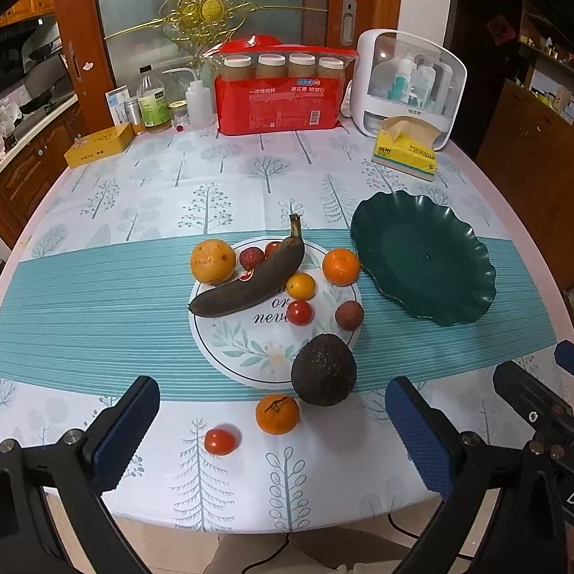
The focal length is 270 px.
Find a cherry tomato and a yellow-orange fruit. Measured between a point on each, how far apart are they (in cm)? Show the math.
Cherry tomato: at (299, 312), depth ≈ 28.5 cm
Yellow-orange fruit: at (211, 262), depth ≈ 29.2 cm
Gap in the image plane ≈ 10.8 cm
Depth gap = 29.2 - 28.5 = 0.7 cm
Distance = √(gap in the image plane² + depth gap²) = √(10.8² + 0.7²) = 10.8 cm
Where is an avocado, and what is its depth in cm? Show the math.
Pixel: (323, 369)
Opposite edges: (299, 397), (348, 348)
Size in pixels = √((348 - 299)² + (397 - 348)²) = 69 px
True size ≈ 6.2 cm
Distance = focal length × true size / size in pixels = 270 × 6.2 / 69 = 24.3 cm
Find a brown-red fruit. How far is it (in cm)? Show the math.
Pixel: (349, 315)
Opposite edges: (339, 326), (360, 304)
Size in pixels = √((360 - 339)² + (326 - 304)²) = 30 px
True size ≈ 3.3 cm
Distance = focal length × true size / size in pixels = 270 × 3.3 / 30 = 29.7 cm
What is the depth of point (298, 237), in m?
0.29
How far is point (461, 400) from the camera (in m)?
0.25
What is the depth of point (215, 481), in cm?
21.7
